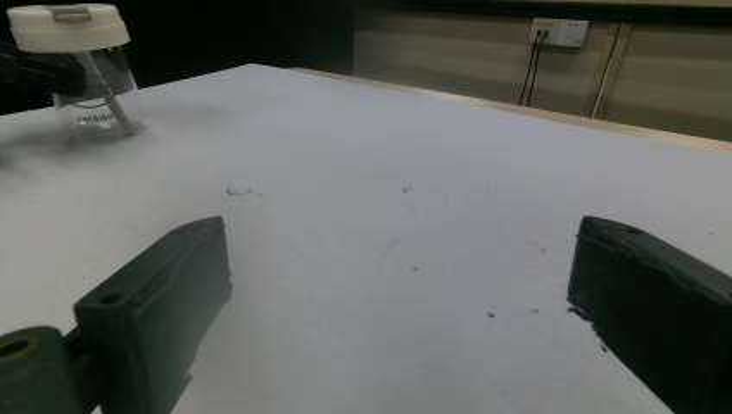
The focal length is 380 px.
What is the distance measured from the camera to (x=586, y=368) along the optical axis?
0.503ft

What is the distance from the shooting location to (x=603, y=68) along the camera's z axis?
4.119 feet

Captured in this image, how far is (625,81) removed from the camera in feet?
4.073

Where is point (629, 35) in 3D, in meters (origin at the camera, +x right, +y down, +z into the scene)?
(0.835, -0.543, 1.178)

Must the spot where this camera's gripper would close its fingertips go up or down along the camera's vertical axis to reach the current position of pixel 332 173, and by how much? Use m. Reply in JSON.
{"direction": "up", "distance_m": 0.034}

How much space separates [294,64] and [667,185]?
3.522 ft

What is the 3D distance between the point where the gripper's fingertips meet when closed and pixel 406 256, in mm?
107

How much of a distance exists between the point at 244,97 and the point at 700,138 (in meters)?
0.508

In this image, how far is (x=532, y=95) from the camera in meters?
1.418

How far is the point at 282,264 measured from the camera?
21.1cm

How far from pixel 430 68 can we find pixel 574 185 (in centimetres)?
142.3

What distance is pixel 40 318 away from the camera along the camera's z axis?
18.0 centimetres

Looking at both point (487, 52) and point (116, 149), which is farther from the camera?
point (487, 52)

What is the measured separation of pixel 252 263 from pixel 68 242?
123 millimetres

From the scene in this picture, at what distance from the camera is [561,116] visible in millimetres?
474

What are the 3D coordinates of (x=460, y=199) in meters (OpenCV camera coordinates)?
(0.068, -0.005, 0.268)

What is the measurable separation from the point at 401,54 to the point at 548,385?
1646 mm

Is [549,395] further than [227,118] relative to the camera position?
No

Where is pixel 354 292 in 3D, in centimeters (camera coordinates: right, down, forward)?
(-0.5, 4.4, 19.2)

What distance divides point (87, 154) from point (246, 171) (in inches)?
6.56

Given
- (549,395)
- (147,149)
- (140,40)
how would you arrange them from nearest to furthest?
(549,395) < (147,149) < (140,40)

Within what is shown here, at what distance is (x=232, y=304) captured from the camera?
186 mm

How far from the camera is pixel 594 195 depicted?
0.886ft

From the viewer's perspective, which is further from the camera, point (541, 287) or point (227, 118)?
point (227, 118)

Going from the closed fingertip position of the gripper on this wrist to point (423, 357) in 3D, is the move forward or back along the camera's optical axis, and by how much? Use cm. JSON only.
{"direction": "forward", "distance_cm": 4.7}

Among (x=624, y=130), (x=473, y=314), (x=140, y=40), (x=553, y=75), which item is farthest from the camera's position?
(x=553, y=75)

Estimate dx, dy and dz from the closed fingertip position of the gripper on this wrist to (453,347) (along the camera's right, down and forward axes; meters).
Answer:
(0.029, 0.055, 0.051)
